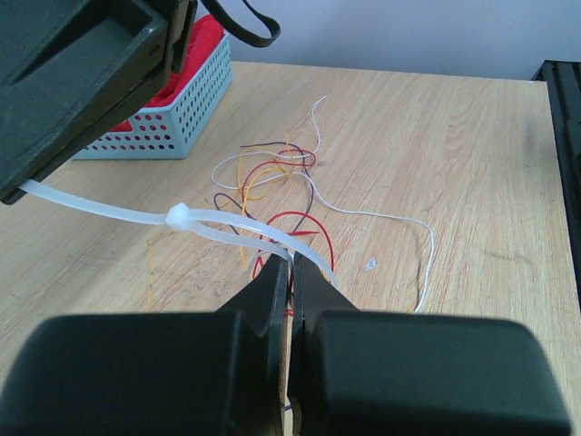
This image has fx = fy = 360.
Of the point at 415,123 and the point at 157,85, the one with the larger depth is the point at 415,123.
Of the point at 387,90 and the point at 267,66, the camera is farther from the point at 267,66.
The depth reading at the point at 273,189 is 43.2 cm.
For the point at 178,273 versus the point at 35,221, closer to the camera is the point at 178,273.
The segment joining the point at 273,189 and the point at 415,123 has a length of 23.5 cm.
